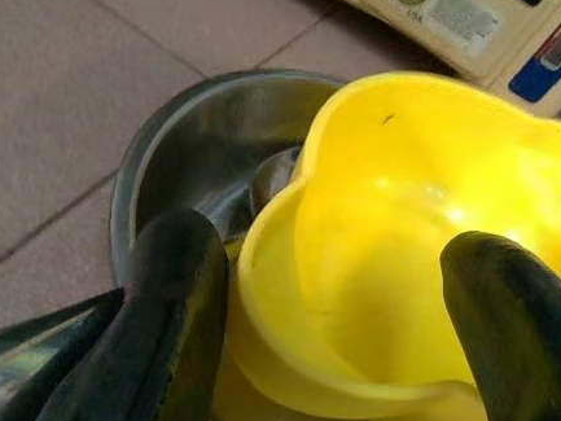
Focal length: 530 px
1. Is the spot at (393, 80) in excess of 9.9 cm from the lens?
Yes.
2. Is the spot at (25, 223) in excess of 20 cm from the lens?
No.
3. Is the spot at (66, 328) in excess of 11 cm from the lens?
No.
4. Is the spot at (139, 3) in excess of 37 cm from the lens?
No.
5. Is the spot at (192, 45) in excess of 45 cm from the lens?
No.
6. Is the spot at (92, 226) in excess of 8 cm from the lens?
Yes.
